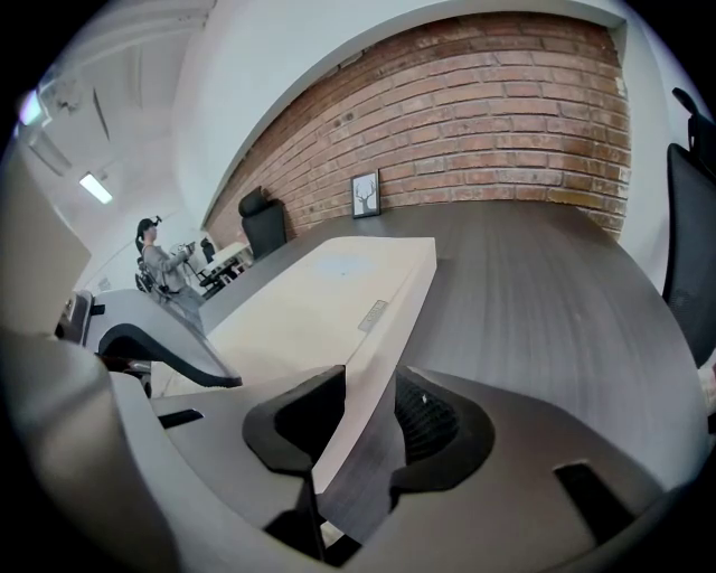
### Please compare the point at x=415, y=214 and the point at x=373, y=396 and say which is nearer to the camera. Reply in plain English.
Of the two, the point at x=415, y=214 and the point at x=373, y=396, the one nearest the camera is the point at x=373, y=396.

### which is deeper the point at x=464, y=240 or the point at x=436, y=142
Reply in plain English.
Depth comparison of the point at x=464, y=240 and the point at x=436, y=142: the farther is the point at x=436, y=142.

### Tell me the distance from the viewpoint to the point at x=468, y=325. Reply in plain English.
In this image, the depth of the point at x=468, y=325 is roughly 16.7 cm.

